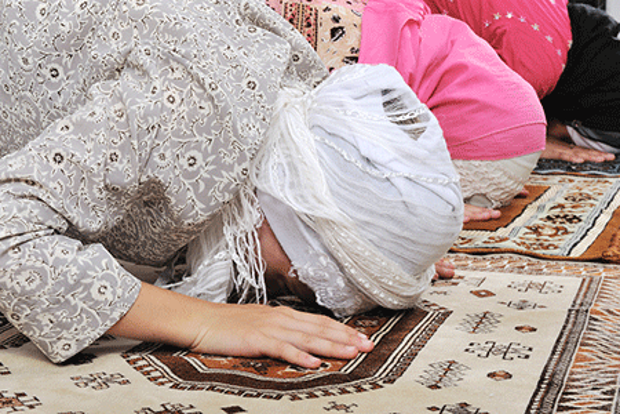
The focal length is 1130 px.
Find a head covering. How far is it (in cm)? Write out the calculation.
Position in the image: (358, 189)
Opposite edges: (336, 71), (383, 305)
Size in the image = √((383 − 336)² + (305 − 71)²) = 239 px
Physical size ≈ 23.0 cm
Depth = focal length × physical size / size in the image = 1130 × 23.0 / 239 = 108.7 cm
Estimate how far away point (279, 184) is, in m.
1.082
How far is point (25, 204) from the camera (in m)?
0.967
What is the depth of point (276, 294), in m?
1.194
